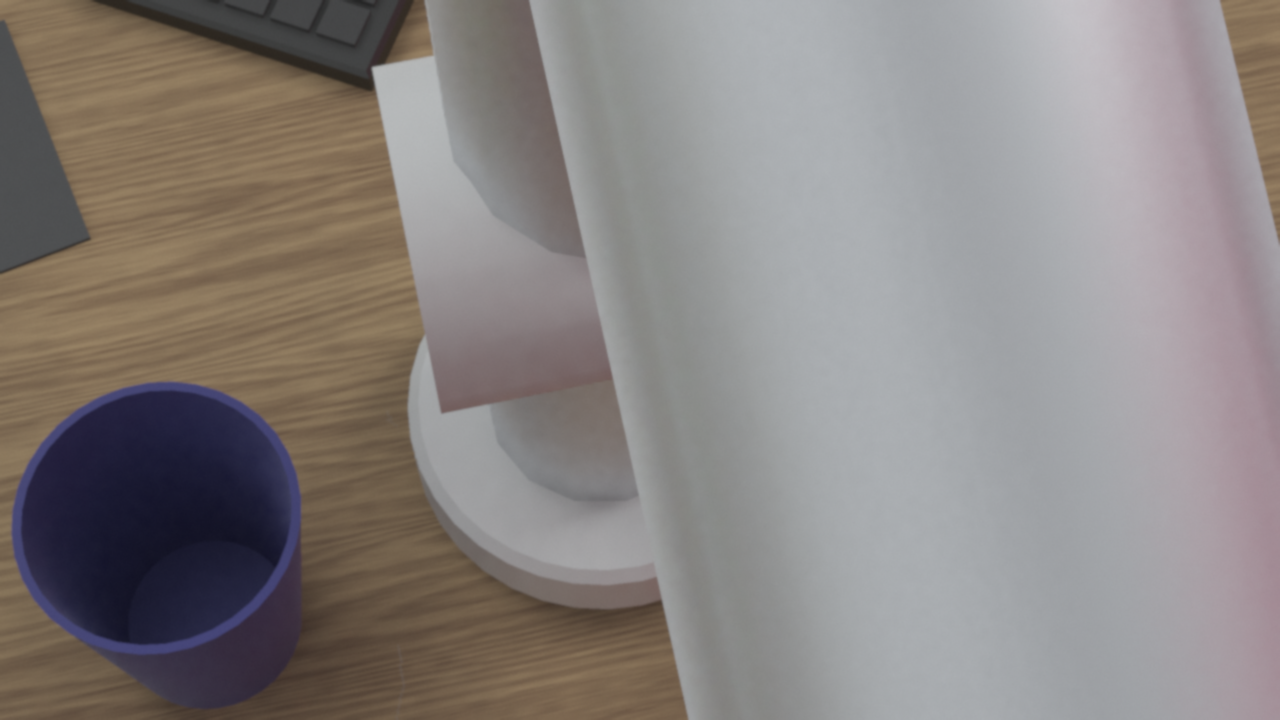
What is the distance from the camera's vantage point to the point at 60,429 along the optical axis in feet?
2.684

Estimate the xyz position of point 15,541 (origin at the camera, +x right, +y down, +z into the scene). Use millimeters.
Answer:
(-194, 56, 804)

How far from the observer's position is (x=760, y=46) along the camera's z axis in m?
0.275

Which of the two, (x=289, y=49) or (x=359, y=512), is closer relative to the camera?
(x=359, y=512)

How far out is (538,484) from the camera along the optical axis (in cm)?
89.1

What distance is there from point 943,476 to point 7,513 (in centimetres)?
70.7

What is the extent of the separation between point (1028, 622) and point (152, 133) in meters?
0.763

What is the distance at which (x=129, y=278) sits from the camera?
96.1 centimetres

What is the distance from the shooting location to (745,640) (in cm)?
28.2

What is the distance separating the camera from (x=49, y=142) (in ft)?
3.219

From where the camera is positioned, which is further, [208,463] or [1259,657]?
[208,463]

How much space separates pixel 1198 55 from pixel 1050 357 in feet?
0.140

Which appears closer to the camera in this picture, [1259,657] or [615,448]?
[1259,657]

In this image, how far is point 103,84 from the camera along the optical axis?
0.994m

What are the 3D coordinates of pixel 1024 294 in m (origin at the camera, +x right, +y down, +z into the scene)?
(0.040, -0.007, 0.269)

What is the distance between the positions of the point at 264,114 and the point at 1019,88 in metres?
0.743

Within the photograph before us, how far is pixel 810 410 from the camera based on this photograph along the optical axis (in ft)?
0.895
